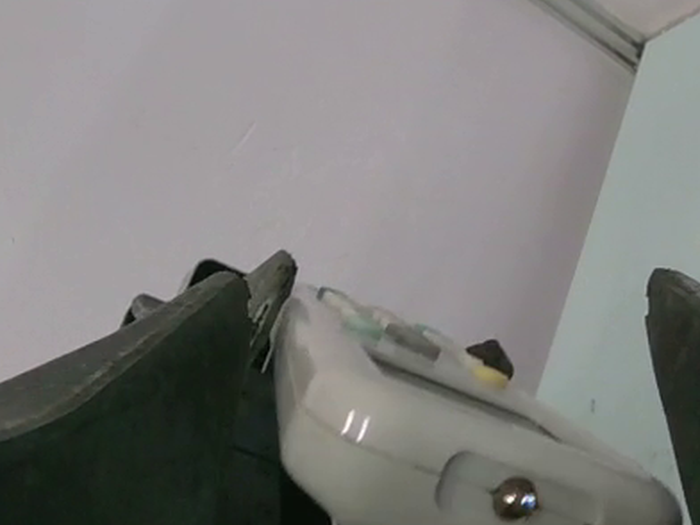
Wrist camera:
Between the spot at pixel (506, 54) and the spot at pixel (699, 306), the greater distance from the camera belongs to the spot at pixel (506, 54).
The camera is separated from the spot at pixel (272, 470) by 24.1 centimetres.
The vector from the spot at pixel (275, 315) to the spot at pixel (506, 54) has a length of 72.8 centimetres.
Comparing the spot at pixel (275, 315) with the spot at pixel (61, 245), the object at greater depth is the spot at pixel (61, 245).
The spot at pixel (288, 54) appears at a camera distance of 73.6 centimetres.
